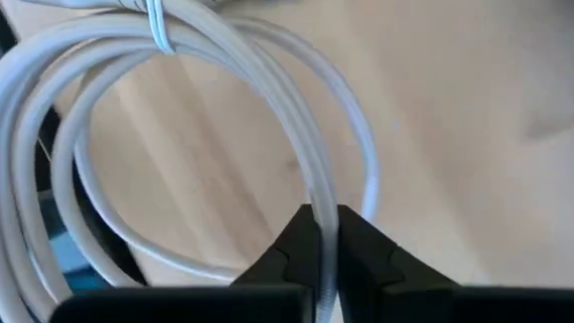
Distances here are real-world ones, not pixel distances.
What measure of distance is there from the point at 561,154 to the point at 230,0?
17.8cm

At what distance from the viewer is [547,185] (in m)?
0.148

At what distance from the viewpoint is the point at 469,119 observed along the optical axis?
6.01 inches

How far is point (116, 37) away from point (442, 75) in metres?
0.136

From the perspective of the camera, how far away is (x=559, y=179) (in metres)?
0.147

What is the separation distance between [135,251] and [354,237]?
171mm

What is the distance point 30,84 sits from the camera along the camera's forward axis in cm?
10.1

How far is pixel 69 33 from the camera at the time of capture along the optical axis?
9.2 centimetres

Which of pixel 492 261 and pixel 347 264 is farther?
pixel 492 261

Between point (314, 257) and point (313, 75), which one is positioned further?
point (313, 75)

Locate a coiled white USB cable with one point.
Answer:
(176, 135)

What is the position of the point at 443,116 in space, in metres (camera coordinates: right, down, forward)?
(0.076, -0.022, 0.155)

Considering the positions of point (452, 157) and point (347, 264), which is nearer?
point (347, 264)

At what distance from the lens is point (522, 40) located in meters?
0.144

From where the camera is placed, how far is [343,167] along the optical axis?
16.9 centimetres

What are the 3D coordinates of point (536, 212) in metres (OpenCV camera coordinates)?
(0.118, 0.024, 0.150)

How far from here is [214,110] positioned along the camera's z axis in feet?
0.598

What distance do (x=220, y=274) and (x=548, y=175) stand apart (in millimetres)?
169

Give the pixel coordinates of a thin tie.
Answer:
(156, 13)
